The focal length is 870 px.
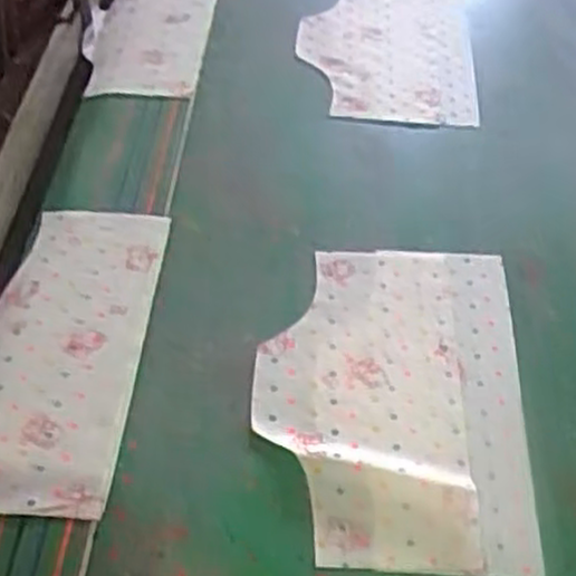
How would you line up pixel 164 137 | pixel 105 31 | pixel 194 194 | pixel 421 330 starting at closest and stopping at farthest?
pixel 421 330 → pixel 194 194 → pixel 164 137 → pixel 105 31

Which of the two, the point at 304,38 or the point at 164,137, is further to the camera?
the point at 304,38

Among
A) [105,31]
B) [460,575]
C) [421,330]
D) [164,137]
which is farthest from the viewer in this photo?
[105,31]

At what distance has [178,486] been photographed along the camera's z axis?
0.639 metres

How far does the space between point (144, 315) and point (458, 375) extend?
27.1 cm

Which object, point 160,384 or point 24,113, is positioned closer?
point 160,384

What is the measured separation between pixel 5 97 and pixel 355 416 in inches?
94.03

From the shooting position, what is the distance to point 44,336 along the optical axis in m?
0.745

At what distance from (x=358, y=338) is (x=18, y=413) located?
0.915 feet

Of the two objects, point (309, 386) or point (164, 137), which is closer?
point (309, 386)

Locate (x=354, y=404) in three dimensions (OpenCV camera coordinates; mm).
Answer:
(53, 94, 691)

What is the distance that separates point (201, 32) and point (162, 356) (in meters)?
0.534

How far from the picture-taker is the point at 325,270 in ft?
2.637

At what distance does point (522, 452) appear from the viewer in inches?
26.07

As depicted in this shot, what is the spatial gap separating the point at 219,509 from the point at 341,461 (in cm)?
9.9

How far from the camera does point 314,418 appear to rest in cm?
68.2

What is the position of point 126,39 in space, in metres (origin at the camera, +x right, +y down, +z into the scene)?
(-0.196, -0.303, 1.111)

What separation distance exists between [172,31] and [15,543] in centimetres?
69.3

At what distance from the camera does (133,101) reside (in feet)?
3.314

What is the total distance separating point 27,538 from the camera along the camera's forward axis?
0.617 m

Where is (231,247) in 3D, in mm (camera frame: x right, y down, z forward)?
(-52, -37, 830)

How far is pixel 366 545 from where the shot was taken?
0.602 metres

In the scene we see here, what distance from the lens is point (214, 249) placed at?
2.715 feet
